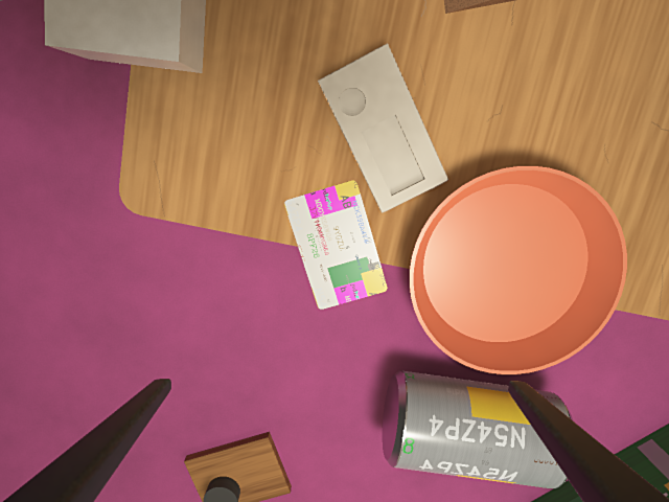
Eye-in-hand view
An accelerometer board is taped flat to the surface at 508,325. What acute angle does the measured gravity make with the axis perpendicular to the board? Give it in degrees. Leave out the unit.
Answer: 0
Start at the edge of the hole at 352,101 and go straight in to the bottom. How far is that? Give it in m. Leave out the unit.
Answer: 0.003
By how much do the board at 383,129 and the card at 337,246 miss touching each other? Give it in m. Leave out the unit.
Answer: 0.006
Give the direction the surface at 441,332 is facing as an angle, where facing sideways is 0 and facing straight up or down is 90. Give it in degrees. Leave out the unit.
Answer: 25
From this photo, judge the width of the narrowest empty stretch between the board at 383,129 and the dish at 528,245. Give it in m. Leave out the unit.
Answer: 0.012
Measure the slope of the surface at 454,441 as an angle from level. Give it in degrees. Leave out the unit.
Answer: 14
